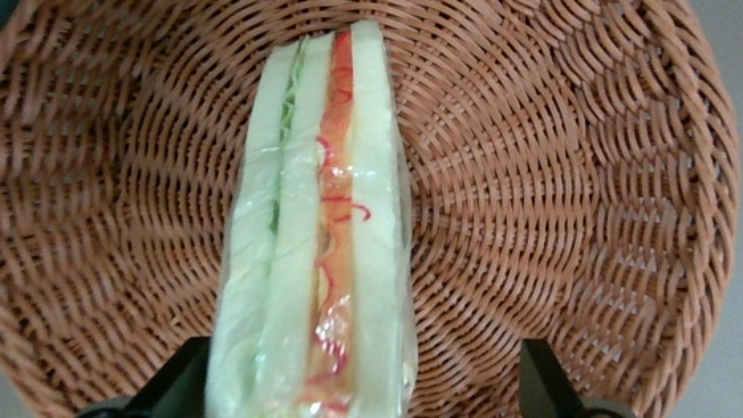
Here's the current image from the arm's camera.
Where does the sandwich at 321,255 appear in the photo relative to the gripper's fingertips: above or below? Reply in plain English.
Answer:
In the photo, the sandwich at 321,255 is above the gripper's fingertips.
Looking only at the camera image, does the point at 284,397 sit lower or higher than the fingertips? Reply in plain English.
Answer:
The point at 284,397 is lower in the camera image.
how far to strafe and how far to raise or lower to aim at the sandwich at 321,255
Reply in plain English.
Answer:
1.3cm left and 3.5cm up to line up with the sandwich at 321,255.
